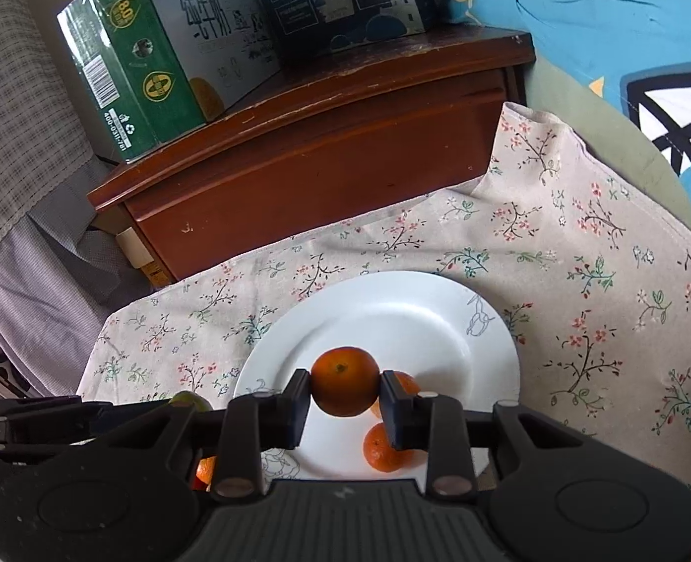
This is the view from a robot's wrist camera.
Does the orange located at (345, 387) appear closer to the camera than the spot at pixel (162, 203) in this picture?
yep
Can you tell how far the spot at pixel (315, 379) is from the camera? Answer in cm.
around 13.7 centimetres
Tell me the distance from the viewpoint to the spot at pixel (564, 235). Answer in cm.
around 28.5 centimetres
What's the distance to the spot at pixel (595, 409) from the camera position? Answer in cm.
around 17.8 centimetres
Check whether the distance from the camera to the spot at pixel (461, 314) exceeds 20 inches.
nope
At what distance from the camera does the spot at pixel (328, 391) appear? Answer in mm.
around 133 millimetres
